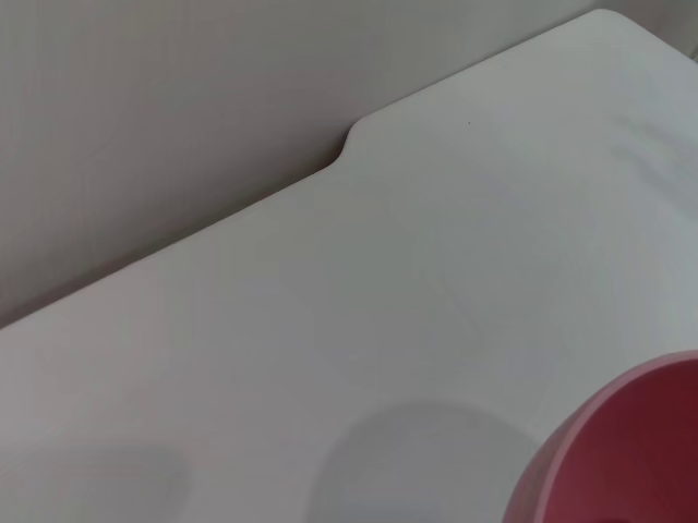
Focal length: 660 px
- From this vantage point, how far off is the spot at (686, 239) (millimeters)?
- Roughly 458 mm from the viewpoint.
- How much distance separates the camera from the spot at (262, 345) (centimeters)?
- It's roughly 33.5 cm from the lens.
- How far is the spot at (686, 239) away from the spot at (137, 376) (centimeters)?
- About 36.8 cm, straight-line.
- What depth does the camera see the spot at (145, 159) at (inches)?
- It's 13.5 in away.
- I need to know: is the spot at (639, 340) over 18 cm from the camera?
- Yes
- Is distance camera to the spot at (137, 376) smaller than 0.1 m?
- No
